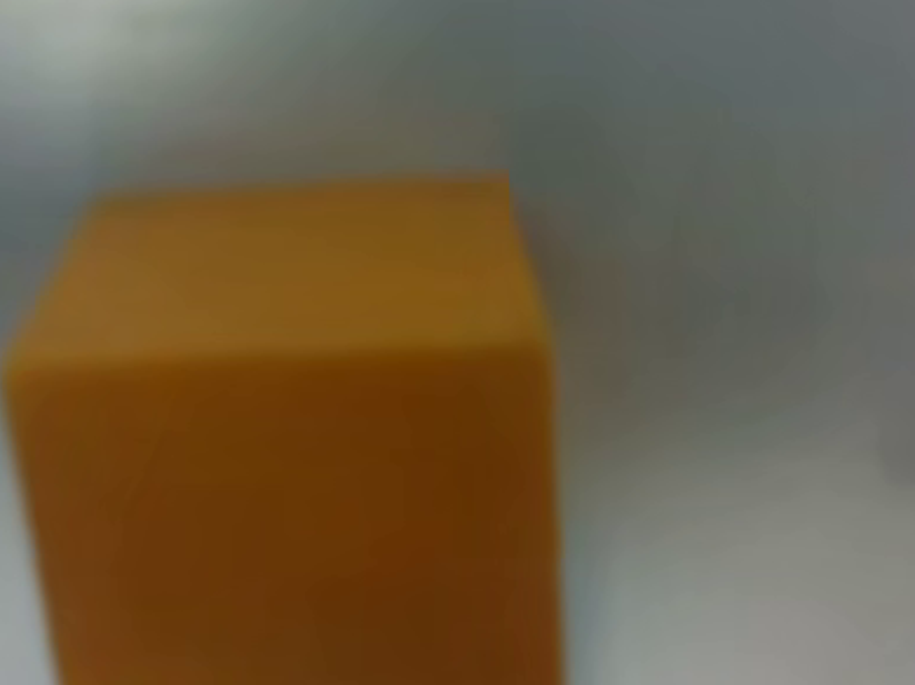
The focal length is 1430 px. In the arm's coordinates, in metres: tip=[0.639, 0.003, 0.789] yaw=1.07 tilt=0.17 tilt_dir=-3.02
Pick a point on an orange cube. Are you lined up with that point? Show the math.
Orange cube: at (296, 458)
Going straight down, the gripper lands at: (319, 564)
Offset right in the picture: about -0.002 m
Offset up in the picture: about 0.010 m
Picture right, in the arm's axes = (cos(yaw), sin(yaw)) = (cos(1.07), sin(1.07)) = (0.480, 0.877)
Picture up, in the arm's axes = (-sin(yaw), cos(yaw)) = (-0.877, 0.480)
Move = offset right * picture right + offset up * picture up = -0.002 * (0.480, 0.877) + 0.010 * (-0.877, 0.480) = (-0.010, 0.003) m
Goal = tip + move = (0.639, 0.003) + (-0.010, 0.003) = (0.629, 0.006) m
Length of the move = sqrt((-0.010)^2 + 0.003^2) = 0.010 m
Lined up (within 0.02 m)? 0.010 < 0.02, so yes
